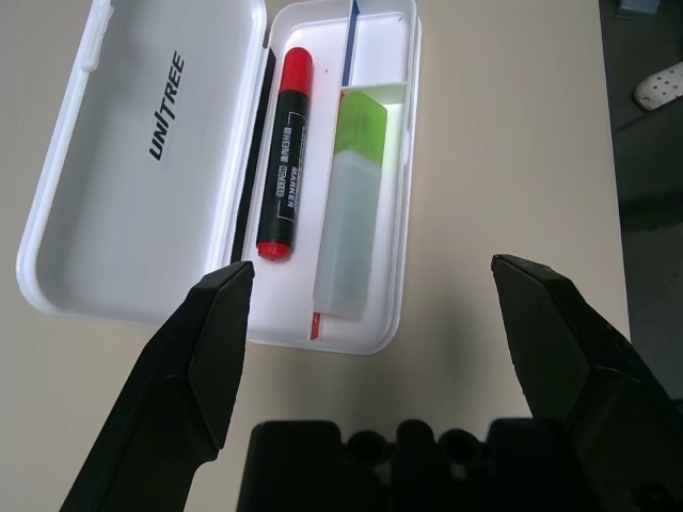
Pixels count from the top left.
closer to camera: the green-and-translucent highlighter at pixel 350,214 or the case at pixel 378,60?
The green-and-translucent highlighter.
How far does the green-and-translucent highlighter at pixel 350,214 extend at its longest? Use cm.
11.6cm.
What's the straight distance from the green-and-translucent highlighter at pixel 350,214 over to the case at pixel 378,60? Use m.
0.100m.
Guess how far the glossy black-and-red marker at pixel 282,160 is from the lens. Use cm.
21.8cm.
